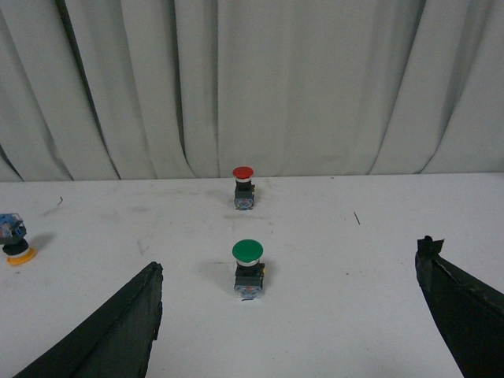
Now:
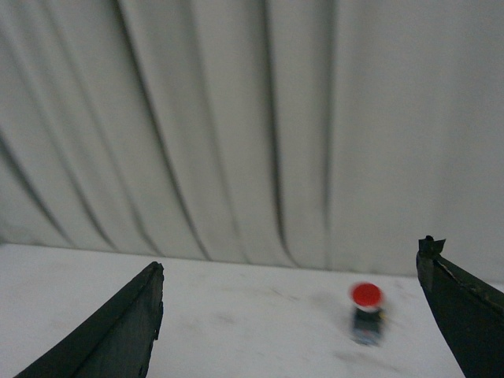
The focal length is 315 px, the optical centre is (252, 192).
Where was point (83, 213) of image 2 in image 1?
out of view
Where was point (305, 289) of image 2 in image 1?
[202, 188]
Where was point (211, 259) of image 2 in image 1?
[123, 178]
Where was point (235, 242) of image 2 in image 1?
[144, 159]
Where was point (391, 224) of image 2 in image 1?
[259, 133]
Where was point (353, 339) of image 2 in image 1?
[235, 208]
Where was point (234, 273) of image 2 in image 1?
[144, 185]
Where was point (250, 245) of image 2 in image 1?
[156, 159]
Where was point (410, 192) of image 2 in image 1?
[269, 108]
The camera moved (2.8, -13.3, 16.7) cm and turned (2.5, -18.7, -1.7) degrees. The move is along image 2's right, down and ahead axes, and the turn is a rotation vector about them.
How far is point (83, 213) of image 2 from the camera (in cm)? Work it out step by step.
In image 1: out of view, so can't triangulate
Estimated depth ≈ 61.5 cm
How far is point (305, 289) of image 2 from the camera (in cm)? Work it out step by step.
In image 1: (202, 188)
Lens distortion: small
Without the rotation = (202, 188) rotated by (-2.5, 18.7, 1.7) degrees = (306, 202)
Shift in y = 202 − 289 = -87 px
Pixels from centre = 202 − 192 = 10 px
Depth = (focal length × move down − pixels from centre × move ahead) ÷ shift = (315 × (-13.3) − 10 × 16.7) ÷ (-87) = (-4189.5 − 167) ÷ (-87) = -4356.5 ÷ (-87) = 50.1 cm
